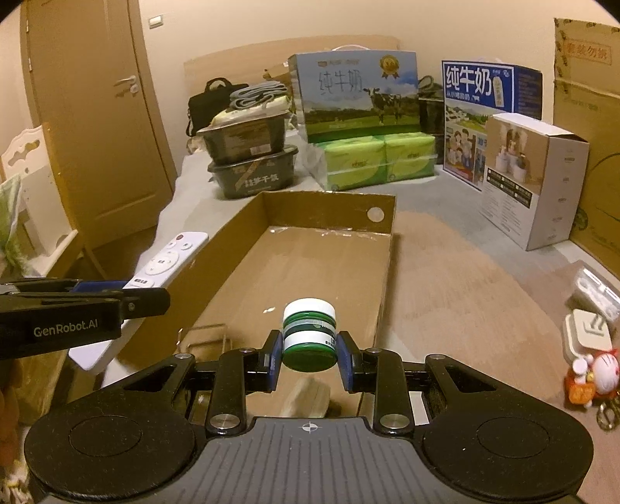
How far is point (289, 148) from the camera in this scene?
1.989ft

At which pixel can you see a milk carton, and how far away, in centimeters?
(353, 97), 52.0 centimeters

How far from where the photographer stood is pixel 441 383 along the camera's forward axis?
71 millimetres

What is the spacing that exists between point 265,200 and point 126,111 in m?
1.539

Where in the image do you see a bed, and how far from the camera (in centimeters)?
[446,310], 28.8 centimeters

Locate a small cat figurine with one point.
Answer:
[597, 376]

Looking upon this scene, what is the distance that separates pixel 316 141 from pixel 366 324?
428mm

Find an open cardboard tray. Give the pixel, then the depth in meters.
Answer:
[329, 209], 0.426 meters

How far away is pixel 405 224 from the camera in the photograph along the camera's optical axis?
1.444 feet

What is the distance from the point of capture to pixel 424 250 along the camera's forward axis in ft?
1.251

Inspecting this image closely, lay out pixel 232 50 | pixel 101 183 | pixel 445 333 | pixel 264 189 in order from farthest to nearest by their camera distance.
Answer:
1. pixel 101 183
2. pixel 232 50
3. pixel 264 189
4. pixel 445 333

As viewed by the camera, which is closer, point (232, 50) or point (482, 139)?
point (482, 139)

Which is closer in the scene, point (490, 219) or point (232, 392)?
point (232, 392)

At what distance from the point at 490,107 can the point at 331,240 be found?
0.400 metres

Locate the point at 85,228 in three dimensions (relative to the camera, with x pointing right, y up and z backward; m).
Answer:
(-1.570, 0.276, -1.575)

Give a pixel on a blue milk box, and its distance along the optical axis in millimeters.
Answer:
(488,101), 396 millimeters

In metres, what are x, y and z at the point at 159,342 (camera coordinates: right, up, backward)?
(-0.153, -0.076, -0.261)

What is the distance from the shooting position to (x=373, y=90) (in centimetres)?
51.6

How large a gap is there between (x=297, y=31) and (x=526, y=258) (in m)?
1.675

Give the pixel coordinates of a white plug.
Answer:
(589, 330)

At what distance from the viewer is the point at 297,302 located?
0.147 metres

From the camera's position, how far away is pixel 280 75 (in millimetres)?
1202

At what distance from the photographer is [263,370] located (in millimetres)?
95
